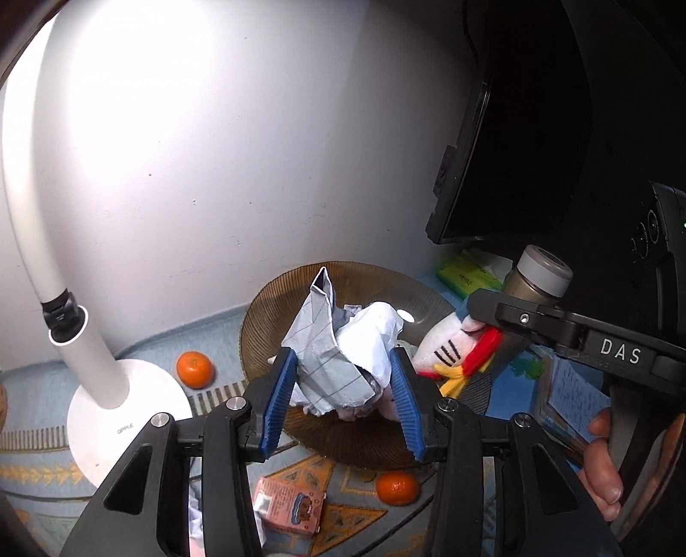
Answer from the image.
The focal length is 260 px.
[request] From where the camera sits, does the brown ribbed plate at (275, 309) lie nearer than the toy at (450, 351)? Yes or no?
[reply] No
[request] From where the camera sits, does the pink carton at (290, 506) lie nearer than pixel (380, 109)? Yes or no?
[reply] Yes
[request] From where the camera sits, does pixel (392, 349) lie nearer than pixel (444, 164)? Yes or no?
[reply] Yes
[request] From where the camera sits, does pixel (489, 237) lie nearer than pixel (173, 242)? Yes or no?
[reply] No
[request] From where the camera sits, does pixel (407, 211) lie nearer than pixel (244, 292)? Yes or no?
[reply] No
